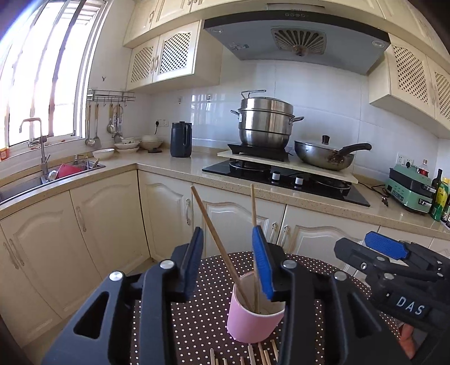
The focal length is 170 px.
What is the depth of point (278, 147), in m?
0.803
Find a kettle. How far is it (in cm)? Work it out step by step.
Location: (180, 139)
Edges: (170, 139), (192, 139)
Size in the image = 192 − 170 = 22 px
True size ≈ 14.1 cm
Distance = focal length × true size / size in the image = 170 × 14.1 / 22 = 109.0 cm
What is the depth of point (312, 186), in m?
0.706
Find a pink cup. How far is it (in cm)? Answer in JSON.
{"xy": [253, 317], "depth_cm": 16.1}
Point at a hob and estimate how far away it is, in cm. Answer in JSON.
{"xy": [281, 177], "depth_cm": 74.3}
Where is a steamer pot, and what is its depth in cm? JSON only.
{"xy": [264, 123], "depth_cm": 74.6}
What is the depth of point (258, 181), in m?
0.714
